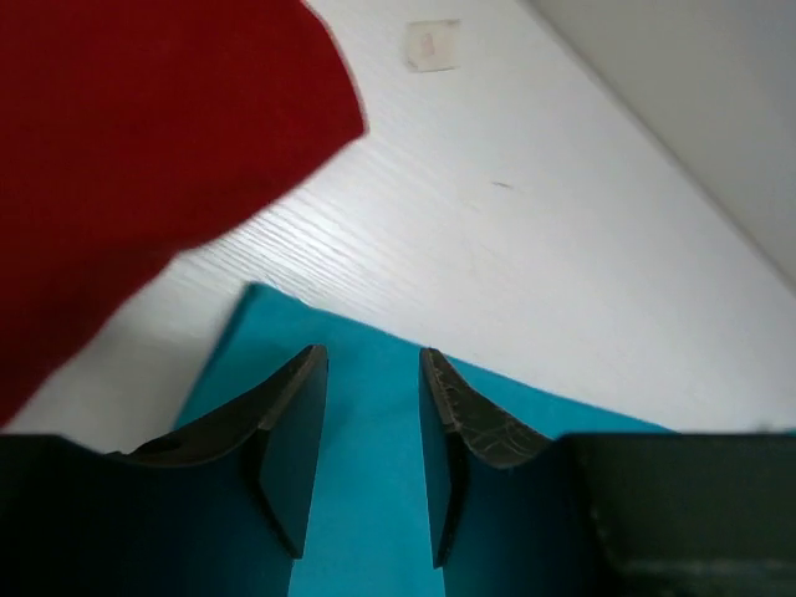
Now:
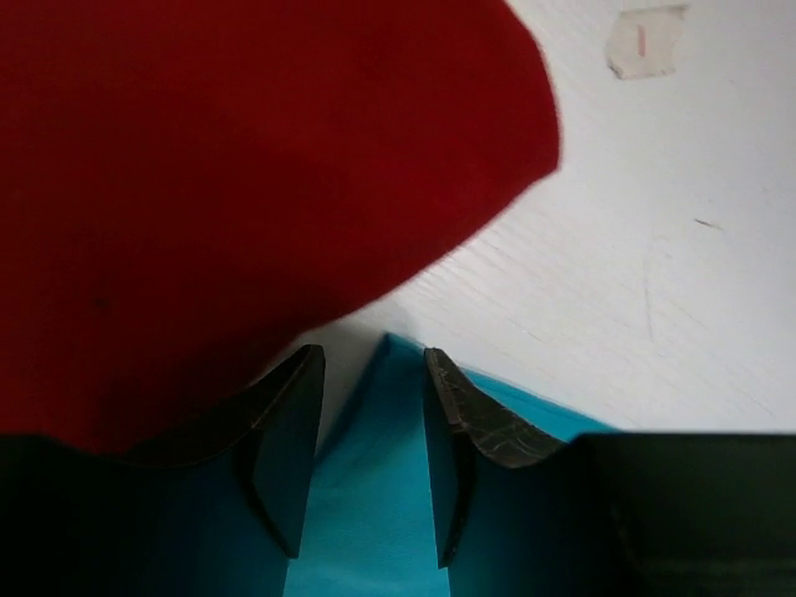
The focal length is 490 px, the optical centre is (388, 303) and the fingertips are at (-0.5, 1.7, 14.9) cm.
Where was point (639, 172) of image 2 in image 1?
[441, 142]
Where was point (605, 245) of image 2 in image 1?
[421, 200]
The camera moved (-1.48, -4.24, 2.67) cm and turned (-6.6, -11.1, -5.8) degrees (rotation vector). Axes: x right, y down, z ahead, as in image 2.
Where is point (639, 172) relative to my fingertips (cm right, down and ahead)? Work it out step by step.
Same point in image 1: (441, 142)
Lens distortion: small
Without the rotation = (441, 142) rotated by (6.6, 11.1, 5.8) degrees = (566, 79)
Shift in y = 79 - 172 = -93 px
Pixels from centre = 79 - 303 = -224 px
Depth = (focal length · move down - pixels from centre · move ahead) / shift = (490 · (-4.24) - (-224) · 2.67) / (-93) = (-2077.6 - (-598.08)) / (-93) = -1479.52 / (-93) = 15.9 cm
Right of the camera = (x - centre x) · depth / focal length = (639 - 388) · 15.9 / 490 = 8.1 cm
Down from the camera = (y - centre y) · depth / focal length = (172 - 303) · 15.9 / 490 = -4.3 cm
From the fingertips = (right, down, depth) - fingertips = (8.1, -4.3, 15.9) - (-0.5, 1.7, 14.9) = (8.6, -6.0, 1.0) cm
Between the fingers? no
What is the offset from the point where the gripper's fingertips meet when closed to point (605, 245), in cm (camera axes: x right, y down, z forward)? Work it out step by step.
Same point in image 1: (421, 200)
Lens distortion: small
Without the rotation = (421, 200) rotated by (6.6, 11.1, 5.8) degrees = (536, 144)
Shift in y = 144 - 245 = -101 px
Pixels from centre = 144 - 303 = -159 px
Depth = (focal length · move down - pixels from centre · move ahead) / shift = (490 · (-4.24) - (-159) · 2.67) / (-101) = (-2077.6 - (-424.53)) / (-101) = -1653.07 / (-101) = 16.4 cm
Right of the camera = (x - centre x) · depth / focal length = (605 - 388) · 16.4 / 490 = 7.3 cm
Down from the camera = (y - centre y) · depth / focal length = (245 - 303) · 16.4 / 490 = -1.9 cm
From the fingertips = (right, down, depth) - fingertips = (7.3, -1.9, 16.4) - (-0.5, 1.7, 14.9) = (7.8, -3.6, 1.5) cm
Between the fingers? no
